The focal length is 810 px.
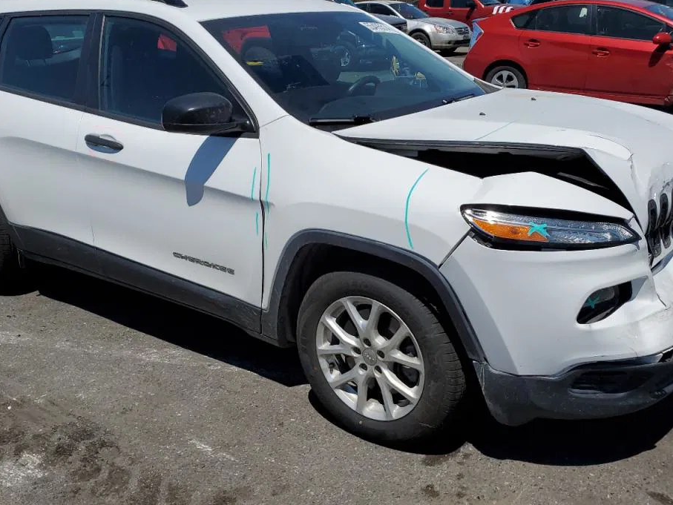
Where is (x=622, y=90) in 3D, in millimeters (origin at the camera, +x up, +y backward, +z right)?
(2126, -10696, 3762)

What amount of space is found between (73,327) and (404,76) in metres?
2.34

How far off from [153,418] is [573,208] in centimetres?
205

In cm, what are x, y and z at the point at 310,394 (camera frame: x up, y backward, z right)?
(-67, -385, -12)

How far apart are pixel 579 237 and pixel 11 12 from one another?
11.5ft

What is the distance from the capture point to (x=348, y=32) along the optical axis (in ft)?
13.8

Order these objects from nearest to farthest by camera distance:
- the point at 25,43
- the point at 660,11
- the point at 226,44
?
the point at 226,44
the point at 25,43
the point at 660,11

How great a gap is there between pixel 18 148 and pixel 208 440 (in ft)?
6.59

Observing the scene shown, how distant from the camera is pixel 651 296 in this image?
2.92 m

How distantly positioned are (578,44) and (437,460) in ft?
28.6

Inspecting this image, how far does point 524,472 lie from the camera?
320cm

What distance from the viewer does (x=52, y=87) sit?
4.28 m

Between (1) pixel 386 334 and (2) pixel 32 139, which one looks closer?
(1) pixel 386 334

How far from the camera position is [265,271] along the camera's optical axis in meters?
3.45

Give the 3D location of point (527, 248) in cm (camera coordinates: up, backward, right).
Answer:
(1, -276, 65)

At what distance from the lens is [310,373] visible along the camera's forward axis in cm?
345

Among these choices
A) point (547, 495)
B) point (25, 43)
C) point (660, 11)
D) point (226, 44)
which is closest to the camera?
point (547, 495)

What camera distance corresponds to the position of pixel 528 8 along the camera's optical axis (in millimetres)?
11330

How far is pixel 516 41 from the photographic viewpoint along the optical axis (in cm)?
1123

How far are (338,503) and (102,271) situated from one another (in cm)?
187

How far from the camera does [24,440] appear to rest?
3.48m

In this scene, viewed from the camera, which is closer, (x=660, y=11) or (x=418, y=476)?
(x=418, y=476)
